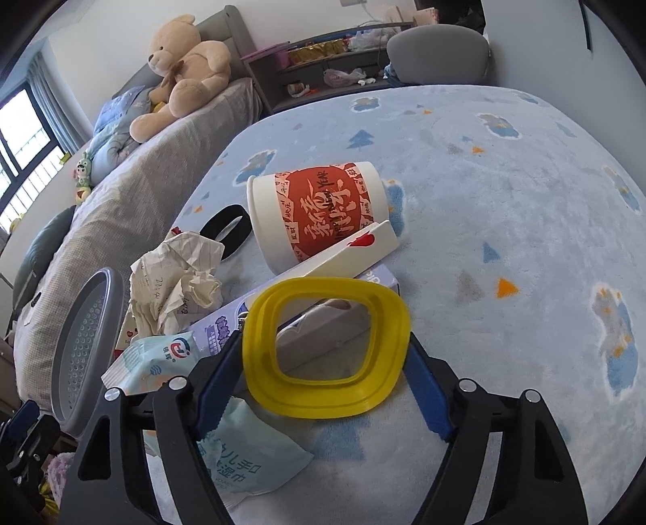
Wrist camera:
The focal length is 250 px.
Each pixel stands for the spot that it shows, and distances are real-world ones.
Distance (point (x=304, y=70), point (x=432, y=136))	1338 millimeters.
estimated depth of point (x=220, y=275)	207 millimeters.
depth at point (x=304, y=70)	1092 millimeters.
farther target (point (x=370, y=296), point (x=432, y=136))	Point (x=432, y=136).
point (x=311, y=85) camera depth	1133 millimeters.
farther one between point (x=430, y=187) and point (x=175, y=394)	Point (x=430, y=187).
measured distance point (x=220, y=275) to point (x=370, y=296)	152 millimeters.
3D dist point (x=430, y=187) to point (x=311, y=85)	1370 millimeters.
